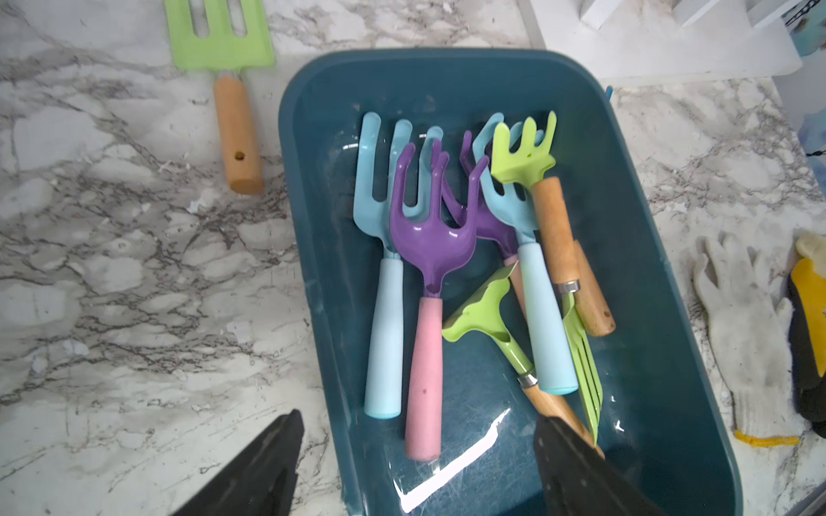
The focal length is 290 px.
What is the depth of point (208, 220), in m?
0.206
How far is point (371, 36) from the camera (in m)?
0.269
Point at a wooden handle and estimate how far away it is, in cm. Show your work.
Position in the image: (236, 122)
Opposite edges: (228, 75), (247, 194)
Apparent size = √((247 - 228)² + (194 - 75)²) = 121 px
Actual size ≈ 8.2 cm
Distance = focal length · actual size / apparent size = 290 · 8.2 / 121 = 19.7 cm
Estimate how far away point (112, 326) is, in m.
0.181
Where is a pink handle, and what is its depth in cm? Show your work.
Position in the image: (423, 431)
Opposite edges: (410, 378), (442, 379)
Apparent size = √((442 - 410)² + (379 - 378)²) = 32 px
Actual size ≈ 2.2 cm
Distance = focal length · actual size / apparent size = 290 · 2.2 / 32 = 19.9 cm
